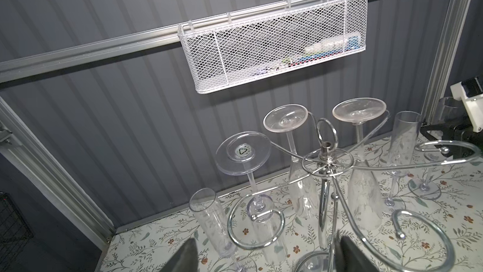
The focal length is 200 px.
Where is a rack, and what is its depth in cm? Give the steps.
Position in the image: (241, 52)
Edge pixels: (187, 60), (367, 13)
Size in pixels = √((367 − 187)² + (60 − 13)²) = 186 px
Actual size ≈ 38.5 cm
Depth = focal length × actual size / size in pixels = 200 × 38.5 / 186 = 41.4 cm
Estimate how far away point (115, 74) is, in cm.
46.3
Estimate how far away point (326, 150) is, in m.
0.217
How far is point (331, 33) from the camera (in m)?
0.442
